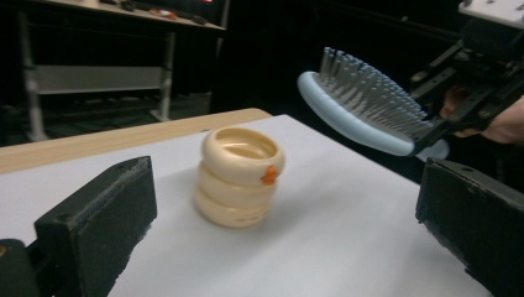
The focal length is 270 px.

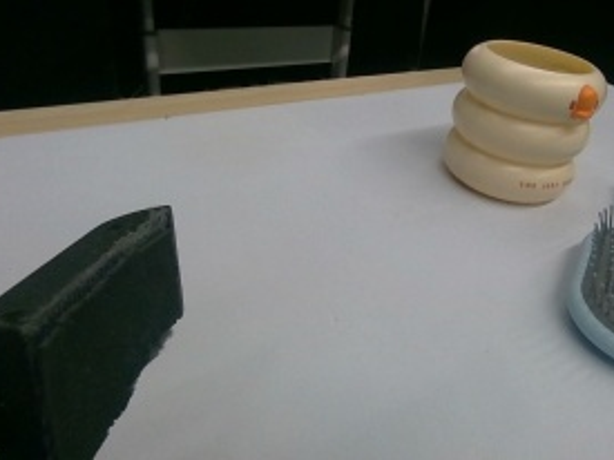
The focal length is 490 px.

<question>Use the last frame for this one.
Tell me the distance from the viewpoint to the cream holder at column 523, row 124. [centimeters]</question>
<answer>32.7</answer>
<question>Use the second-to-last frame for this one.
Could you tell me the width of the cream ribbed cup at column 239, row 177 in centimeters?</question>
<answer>9.7</answer>
